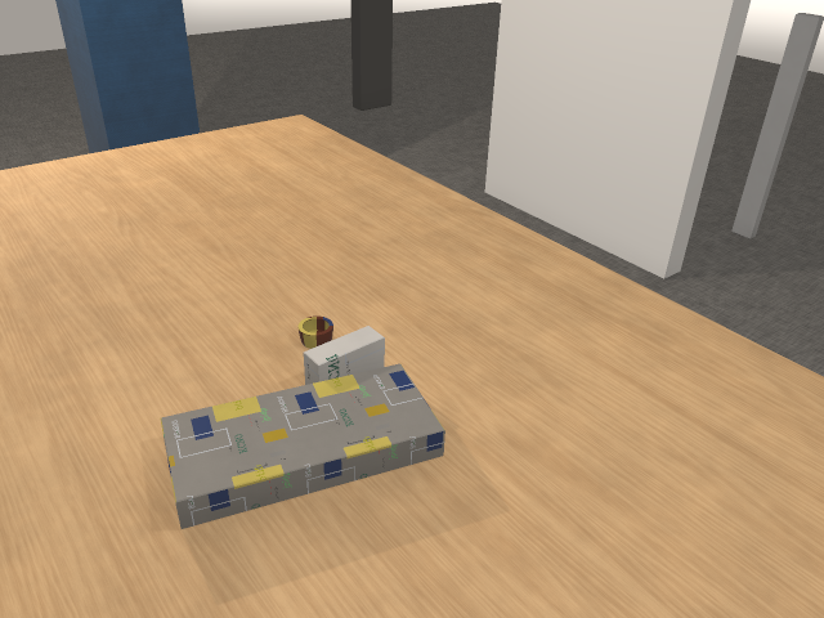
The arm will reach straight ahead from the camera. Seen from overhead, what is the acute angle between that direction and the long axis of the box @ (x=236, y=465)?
66°

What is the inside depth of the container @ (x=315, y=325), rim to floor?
13mm

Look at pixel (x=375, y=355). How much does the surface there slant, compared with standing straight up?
0°

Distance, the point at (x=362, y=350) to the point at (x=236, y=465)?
161mm

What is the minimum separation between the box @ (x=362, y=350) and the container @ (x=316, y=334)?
42mm

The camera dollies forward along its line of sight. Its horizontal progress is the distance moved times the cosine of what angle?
32°

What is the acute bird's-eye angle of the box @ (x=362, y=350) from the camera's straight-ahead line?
50°

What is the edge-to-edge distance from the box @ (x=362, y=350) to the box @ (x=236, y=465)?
6mm

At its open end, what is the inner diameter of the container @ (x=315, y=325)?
26mm

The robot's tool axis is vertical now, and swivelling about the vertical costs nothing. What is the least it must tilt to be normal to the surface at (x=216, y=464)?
0°

